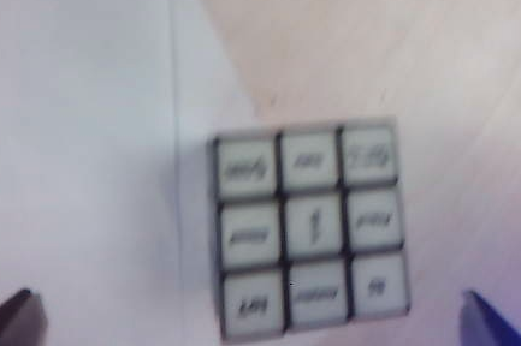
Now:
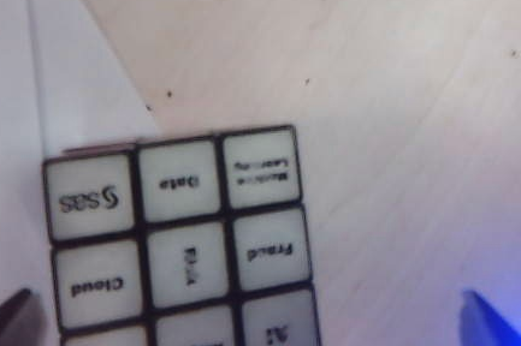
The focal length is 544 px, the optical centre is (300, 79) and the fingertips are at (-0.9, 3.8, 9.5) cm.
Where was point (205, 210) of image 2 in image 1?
[327, 184]
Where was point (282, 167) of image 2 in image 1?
[383, 155]
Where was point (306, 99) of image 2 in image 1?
[382, 109]
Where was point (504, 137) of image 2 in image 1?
out of view
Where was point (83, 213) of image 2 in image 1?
[241, 179]
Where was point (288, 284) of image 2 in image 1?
[385, 247]
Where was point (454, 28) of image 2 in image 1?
[504, 57]
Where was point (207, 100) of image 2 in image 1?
[304, 106]
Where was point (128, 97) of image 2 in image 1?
[241, 103]
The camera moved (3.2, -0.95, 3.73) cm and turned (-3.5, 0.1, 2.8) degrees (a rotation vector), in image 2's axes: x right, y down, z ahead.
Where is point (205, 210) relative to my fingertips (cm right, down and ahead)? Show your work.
Match in image 1: (327, 184)
Lens distortion: small
Without the rotation = (327, 184) rotated by (3.5, -0.1, -2.8) degrees = (330, 148)
Disparity in x = 330 - 205 = 125 px
Pixels from centre = 330 - 300 = 30 px
Depth = (focal length × move right - pixels from centre × move ahead) / disparity = (544 × 3.2 - 30 × 3.73) / 125 = (1740.8 - 111.9) / 125 = 1628.9 / 125 = 13.0 cm
Right of the camera = (x - centre x) × depth / focal length = (205 - 300) × 13.0 / 544 = -2.3 cm
Down from the camera = (y - centre y) × depth / focal length = (210 - 79) × 13.0 / 544 = 3.1 cm
Offset = (right, down, depth) - fingertips = (-2.3, 3.1, 13.0) - (-0.9, 3.8, 9.5) = (-1.4, -0.7, 3.5) cm
Between the fingers? no
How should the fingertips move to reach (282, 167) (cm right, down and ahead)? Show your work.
Match in image 1: (383, 155)
Lens distortion: small
Without the rotation = (383, 155) rotated by (3.5, -0.1, -2.8) degrees = (384, 117)
Disparity in x = 384 - 282 = 102 px
Pixels from centre = 384 - 300 = 84 px
Depth = (focal length × move right - pixels from centre × move ahead) / disparity = (544 × 3.2 - 84 × 3.73) / 102 = (1740.8 - 313.32) / 102 = 1427.48 / 102 = 14.0 cm
Right of the camera = (x - centre x) × depth / focal length = (282 - 300) × 14.0 / 544 = -0.5 cm
Down from the camera = (y - centre y) × depth / focal length = (167 - 79) × 14.0 / 544 = 2.3 cm
Offset = (right, down, depth) - fingertips = (-0.5, 2.3, 14.0) - (-0.9, 3.8, 9.5) = (0.4, -1.5, 4.5) cm
Between the fingers? no
